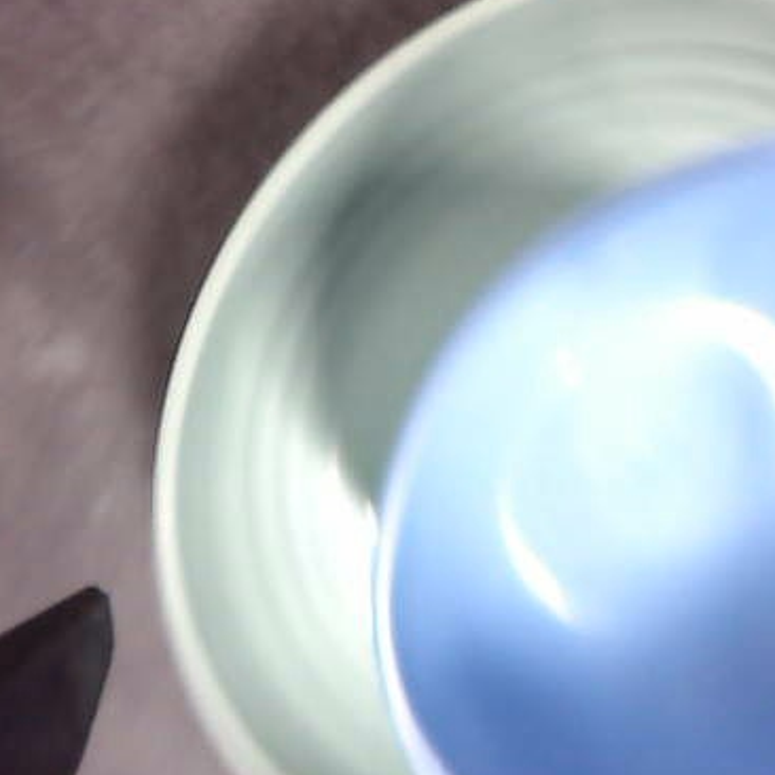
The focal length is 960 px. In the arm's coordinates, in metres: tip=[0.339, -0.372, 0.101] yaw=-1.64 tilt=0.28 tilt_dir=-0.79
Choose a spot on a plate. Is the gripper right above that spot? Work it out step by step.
Plate: pixel (308, 420)
Where the gripper would land: (429, 511)
Error right in the image ≈ -0.020 m
Error up in the image ≈ 0.013 m
Image right, in the arm's axes = (cos(yaw), sin(yaw)) = (cos(-1.64), sin(-1.64)) = (-0.069, -0.998)
Image up, in the arm's axes = (-sin(yaw), cos(yaw)) = (0.998, -0.069)
Move = error right * image right + error up * image up = -0.020 * (-0.069, -0.998) + 0.013 * (0.998, -0.069) = (0.014, 0.019) m
New position = tip + move = (0.339, -0.372) + (0.014, 0.019) = (0.353, -0.353) m
Distance to move = sqrt(0.014^2 + 0.019^2) = 0.024 m
Lined up (within 0.02 m)? 0.024 >= 0.02, so no
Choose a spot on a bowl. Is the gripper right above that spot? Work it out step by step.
Bowl: pixel (731, 547)
Where the gripper would land: (429, 511)
Error right in the image ≈ 0.070 m
Error up in the image ≈ -0.020 m
Image right, in the arm's axes = (cos(yaw), sin(yaw)) = (cos(-1.64), sin(-1.64)) = (-0.069, -0.998)
Image up, in the arm's axes = (-sin(yaw), cos(yaw)) = (0.998, -0.069)
Move = error right * image right + error up * image up = 0.070 * (-0.069, -0.998) + (-0.020) * (0.998, -0.069) = (-0.025, -0.068) m
New position = tip + move = (0.339, -0.372) + (-0.025, -0.068) = (0.314, -0.440) m
Distance to move = sqrt((-0.025)^2 + (-0.068)^2) = 0.072 m
Lined up (within 0.02 m)? 0.072 >= 0.02, so no
